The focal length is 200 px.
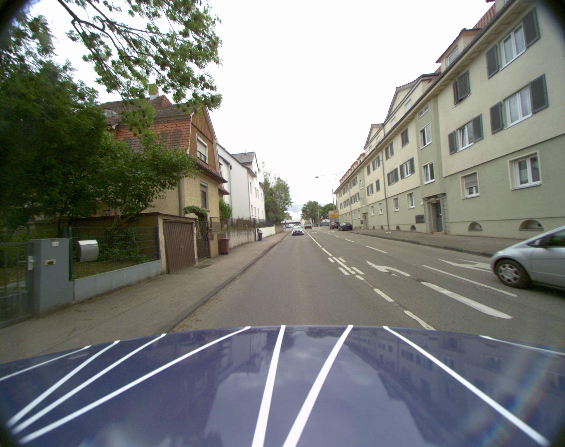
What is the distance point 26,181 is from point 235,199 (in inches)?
796

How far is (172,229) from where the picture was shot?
753 centimetres

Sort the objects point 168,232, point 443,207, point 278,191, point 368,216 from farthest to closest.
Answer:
point 278,191
point 368,216
point 443,207
point 168,232

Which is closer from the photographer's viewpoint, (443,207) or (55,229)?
(55,229)

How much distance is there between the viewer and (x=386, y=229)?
2412 cm

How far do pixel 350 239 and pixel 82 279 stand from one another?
1750 centimetres

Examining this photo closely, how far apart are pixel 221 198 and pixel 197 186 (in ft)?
24.1

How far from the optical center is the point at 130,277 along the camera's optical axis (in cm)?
544

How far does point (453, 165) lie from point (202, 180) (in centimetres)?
1628

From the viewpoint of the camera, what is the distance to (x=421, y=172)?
1605cm

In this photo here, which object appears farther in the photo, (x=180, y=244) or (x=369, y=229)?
(x=369, y=229)

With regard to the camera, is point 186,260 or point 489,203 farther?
point 489,203

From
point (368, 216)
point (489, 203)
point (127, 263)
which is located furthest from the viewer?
point (368, 216)

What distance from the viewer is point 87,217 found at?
6.59m

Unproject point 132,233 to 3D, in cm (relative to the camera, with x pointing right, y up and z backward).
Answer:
(-484, -31, -645)

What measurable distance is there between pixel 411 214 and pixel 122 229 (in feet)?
68.7

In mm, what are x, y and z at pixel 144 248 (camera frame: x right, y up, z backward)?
(-4523, -809, -6535)

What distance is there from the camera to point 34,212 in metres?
5.51

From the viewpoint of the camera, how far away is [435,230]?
15.5 metres

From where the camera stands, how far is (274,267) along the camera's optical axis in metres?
7.85

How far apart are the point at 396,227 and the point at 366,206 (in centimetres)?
910

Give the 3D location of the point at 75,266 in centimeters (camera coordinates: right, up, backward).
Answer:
(-422, -88, -409)

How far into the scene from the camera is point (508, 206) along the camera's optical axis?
9779mm
